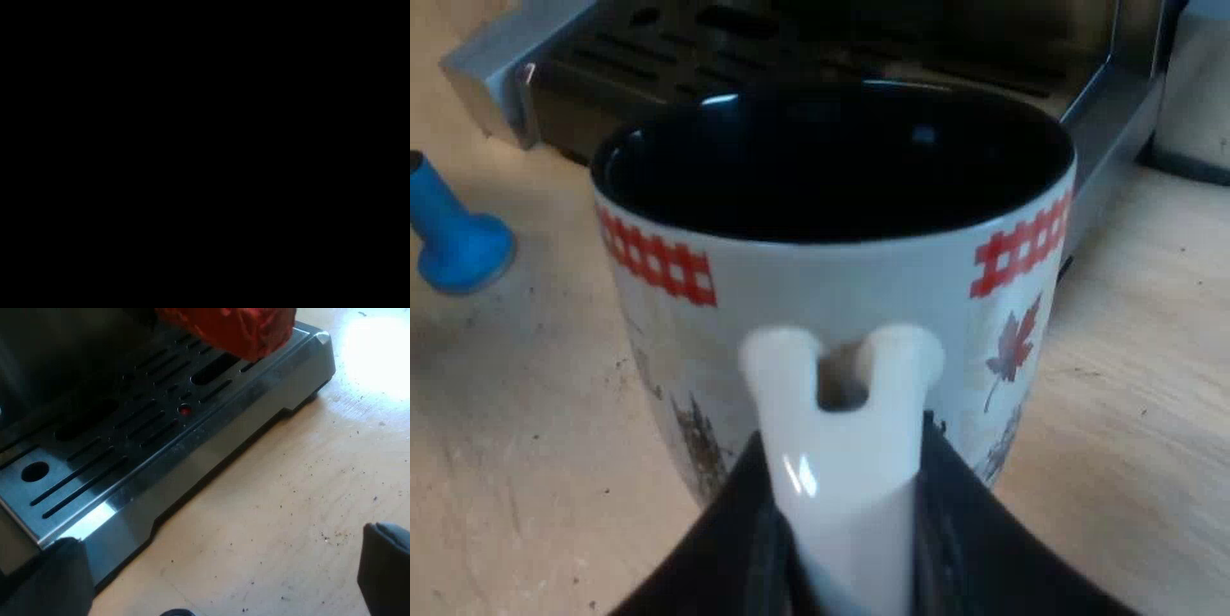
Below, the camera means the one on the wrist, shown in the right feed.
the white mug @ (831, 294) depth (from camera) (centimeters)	10.9
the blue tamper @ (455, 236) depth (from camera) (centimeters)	41.5
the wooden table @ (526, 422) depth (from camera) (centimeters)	36.2
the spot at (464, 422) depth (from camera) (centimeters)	36.8
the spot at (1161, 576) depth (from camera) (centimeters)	27.5
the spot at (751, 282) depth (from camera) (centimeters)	11.0
